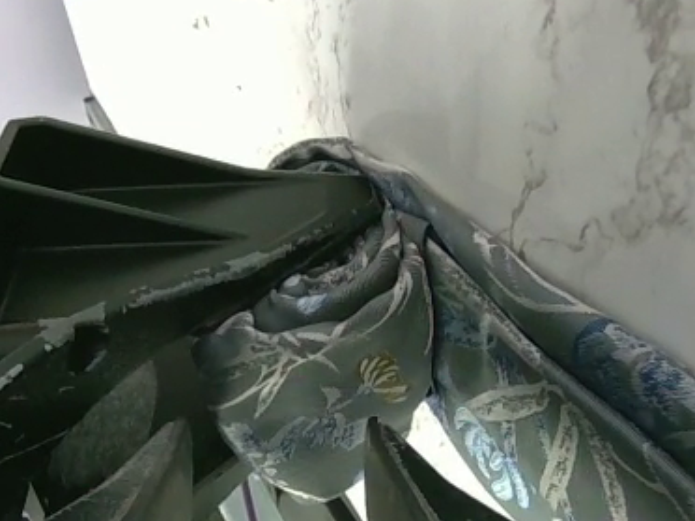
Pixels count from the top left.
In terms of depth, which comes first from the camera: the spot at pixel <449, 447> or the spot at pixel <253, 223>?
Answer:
the spot at pixel <253, 223>
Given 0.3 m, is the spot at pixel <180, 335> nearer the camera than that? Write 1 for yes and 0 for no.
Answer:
1
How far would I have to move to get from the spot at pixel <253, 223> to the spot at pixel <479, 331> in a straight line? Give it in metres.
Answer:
0.05 m
